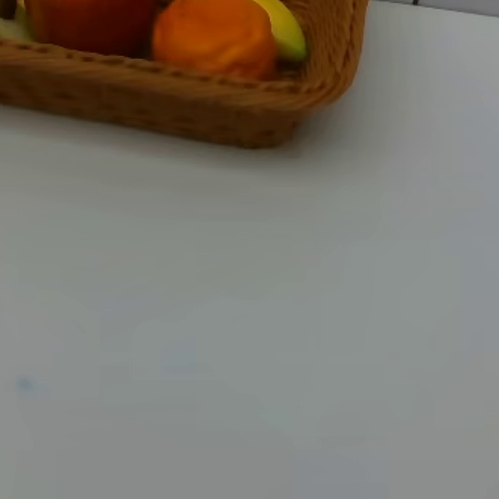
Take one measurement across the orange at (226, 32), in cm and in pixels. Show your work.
True size ≈ 7.0 cm
Endpoints: (157, 20), (274, 41)
Apparent size = sqrt((274 - 157)^2 + (41 - 20)^2) = 119 px
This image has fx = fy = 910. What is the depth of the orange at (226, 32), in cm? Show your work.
Depth = focal length * true size / apparent size = 910 * 7.0 / 119 = 53.5 cm
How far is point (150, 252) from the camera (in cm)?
50.0
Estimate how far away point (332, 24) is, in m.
0.564
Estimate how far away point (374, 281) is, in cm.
49.5
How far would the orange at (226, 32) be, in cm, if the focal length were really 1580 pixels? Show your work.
Depth = focal length * true size / apparent size = 1580 * 7.0 / 119 = 92.9 cm
